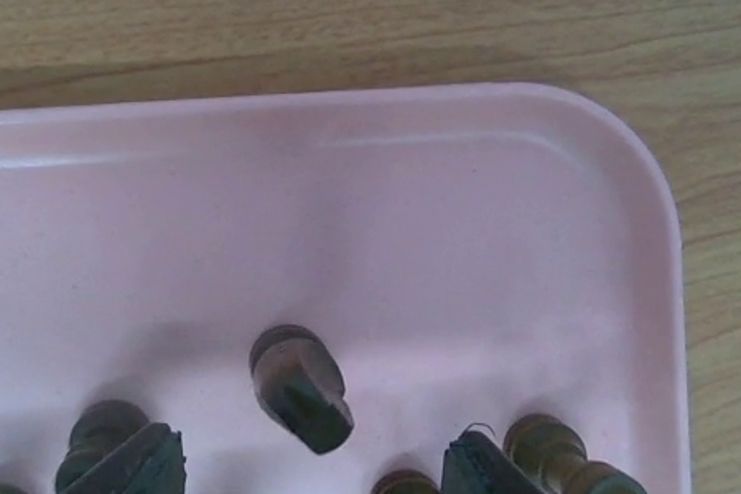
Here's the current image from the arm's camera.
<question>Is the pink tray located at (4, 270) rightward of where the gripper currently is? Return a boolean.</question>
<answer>false</answer>
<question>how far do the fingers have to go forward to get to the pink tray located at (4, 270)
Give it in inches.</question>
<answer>That'd be 1.6in.</answer>
